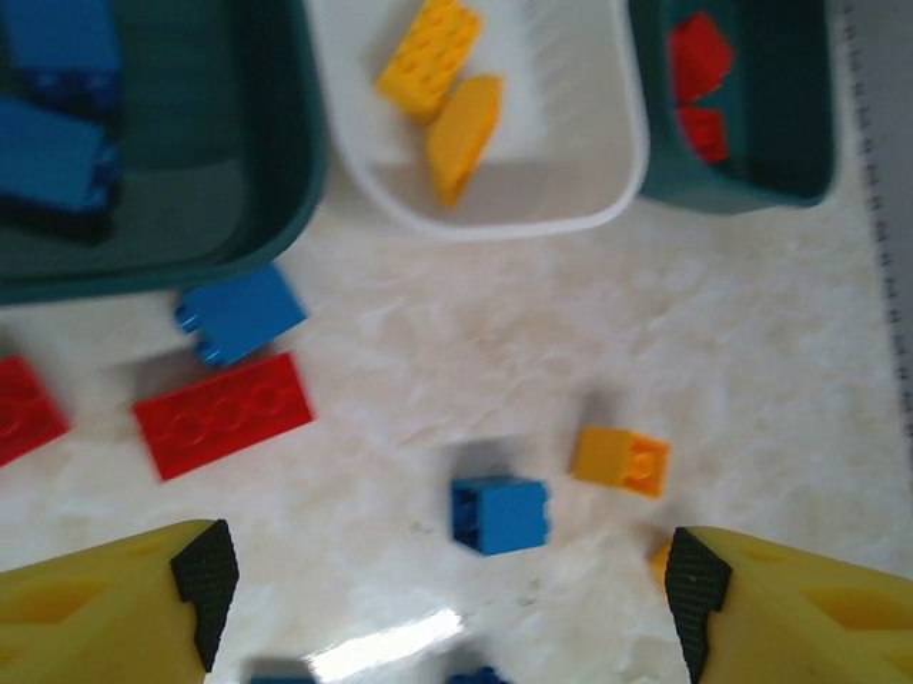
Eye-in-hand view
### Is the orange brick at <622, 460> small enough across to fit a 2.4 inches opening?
Yep.

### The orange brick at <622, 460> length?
1.9 inches.

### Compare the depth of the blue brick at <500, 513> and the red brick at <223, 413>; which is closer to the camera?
The red brick.

